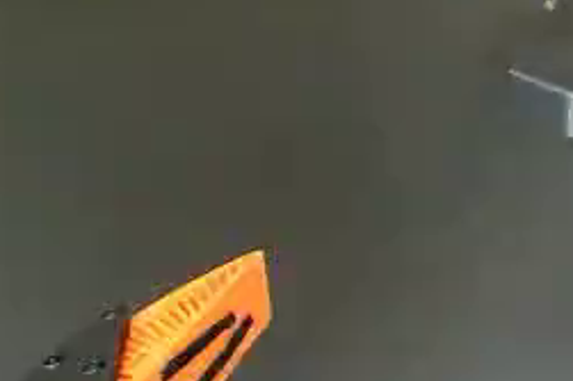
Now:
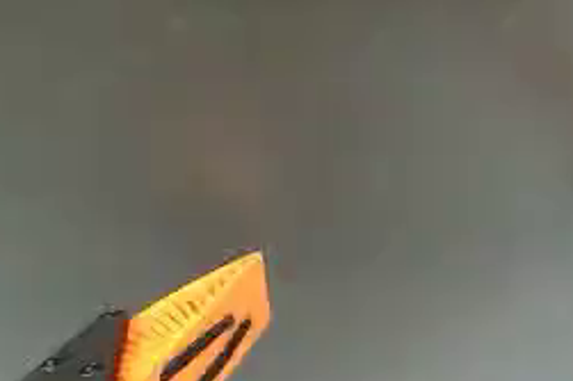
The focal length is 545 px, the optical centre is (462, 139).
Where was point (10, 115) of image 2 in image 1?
[178, 59]
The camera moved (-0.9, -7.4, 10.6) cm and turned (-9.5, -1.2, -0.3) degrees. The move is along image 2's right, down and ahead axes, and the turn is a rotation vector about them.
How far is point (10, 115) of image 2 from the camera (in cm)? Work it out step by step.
In image 1: (178, 59)
Lens distortion: small
With the camera's turn undone = (178, 59) rotated by (9.5, 1.2, 0.3) degrees = (182, -37)
Disparity in x = 182 - 10 = 172 px
Pixels from centre = 182 - 462 = -280 px
Depth = (focal length * move right - pixels from centre * move ahead) / disparity = (545 * (-0.9) - (-280) * 10.6) / 172 = (-490.5 - (-2968)) / 172 = 2477.5 / 172 = 14.4 cm
